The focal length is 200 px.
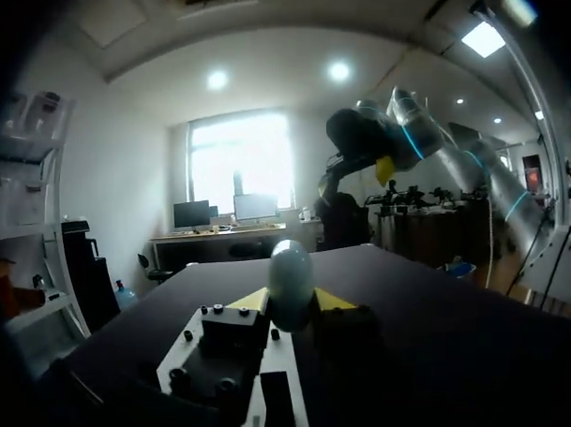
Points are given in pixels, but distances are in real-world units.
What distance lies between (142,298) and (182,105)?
278.5 centimetres

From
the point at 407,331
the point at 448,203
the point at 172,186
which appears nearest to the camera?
the point at 407,331

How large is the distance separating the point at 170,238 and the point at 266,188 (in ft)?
4.967

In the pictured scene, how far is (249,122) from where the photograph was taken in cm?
281.5

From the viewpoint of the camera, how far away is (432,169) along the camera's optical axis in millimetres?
2397

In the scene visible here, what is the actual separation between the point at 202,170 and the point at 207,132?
640mm

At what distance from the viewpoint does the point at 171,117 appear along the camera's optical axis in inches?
95.52

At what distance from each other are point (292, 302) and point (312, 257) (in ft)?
1.823

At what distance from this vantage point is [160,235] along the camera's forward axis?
7.674 ft

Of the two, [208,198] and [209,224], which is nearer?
[209,224]

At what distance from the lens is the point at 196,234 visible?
210.6 centimetres

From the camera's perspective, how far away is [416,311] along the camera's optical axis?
214 mm

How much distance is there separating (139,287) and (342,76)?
3.564 metres

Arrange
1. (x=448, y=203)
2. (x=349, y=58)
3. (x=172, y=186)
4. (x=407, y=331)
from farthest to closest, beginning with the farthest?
(x=172, y=186), (x=349, y=58), (x=448, y=203), (x=407, y=331)

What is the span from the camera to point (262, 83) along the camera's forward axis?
2138 millimetres

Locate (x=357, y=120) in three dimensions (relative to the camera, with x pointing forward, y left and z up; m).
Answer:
(0.294, -0.122, 0.160)

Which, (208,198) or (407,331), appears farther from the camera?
(208,198)

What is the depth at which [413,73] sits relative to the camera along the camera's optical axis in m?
1.704

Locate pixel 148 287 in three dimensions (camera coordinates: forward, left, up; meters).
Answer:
(1.850, 1.671, -0.897)

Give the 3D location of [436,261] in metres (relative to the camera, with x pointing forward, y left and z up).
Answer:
(1.212, -1.213, -0.386)

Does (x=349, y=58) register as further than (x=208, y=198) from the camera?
No

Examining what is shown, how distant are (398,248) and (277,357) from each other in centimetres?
206.2

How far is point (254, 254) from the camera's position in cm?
211.1
